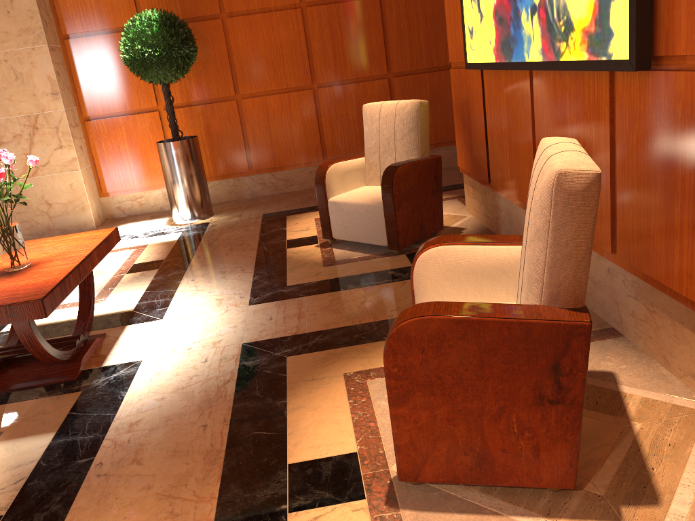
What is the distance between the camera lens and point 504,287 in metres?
2.22

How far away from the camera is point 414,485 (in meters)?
1.89

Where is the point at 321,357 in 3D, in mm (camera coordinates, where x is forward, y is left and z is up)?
(2788, 121, -560)

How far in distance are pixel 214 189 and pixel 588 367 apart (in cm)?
485

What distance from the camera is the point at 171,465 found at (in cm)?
215

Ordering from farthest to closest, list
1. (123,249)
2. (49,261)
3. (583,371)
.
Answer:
(123,249) > (49,261) > (583,371)

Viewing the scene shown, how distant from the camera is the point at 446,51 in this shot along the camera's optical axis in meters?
6.30

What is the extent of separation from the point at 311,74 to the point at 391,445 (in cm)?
483

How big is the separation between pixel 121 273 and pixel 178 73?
6.75 ft

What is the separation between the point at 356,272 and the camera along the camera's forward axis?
382 cm

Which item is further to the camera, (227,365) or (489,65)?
(489,65)

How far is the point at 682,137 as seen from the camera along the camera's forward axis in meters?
1.94

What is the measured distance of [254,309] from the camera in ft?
11.4

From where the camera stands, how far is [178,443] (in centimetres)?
228

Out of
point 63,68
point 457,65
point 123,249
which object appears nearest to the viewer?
point 457,65

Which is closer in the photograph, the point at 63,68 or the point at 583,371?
the point at 583,371

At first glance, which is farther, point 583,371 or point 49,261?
point 49,261

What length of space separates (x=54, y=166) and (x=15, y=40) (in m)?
1.20

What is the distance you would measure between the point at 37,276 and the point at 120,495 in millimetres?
1214

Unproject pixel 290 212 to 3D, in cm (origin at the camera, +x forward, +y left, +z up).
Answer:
(562, 53, 22)

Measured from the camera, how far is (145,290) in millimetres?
4033

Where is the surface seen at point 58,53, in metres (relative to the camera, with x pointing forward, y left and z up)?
(5.86, 2.81, 1.78)

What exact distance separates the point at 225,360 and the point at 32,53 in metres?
4.28
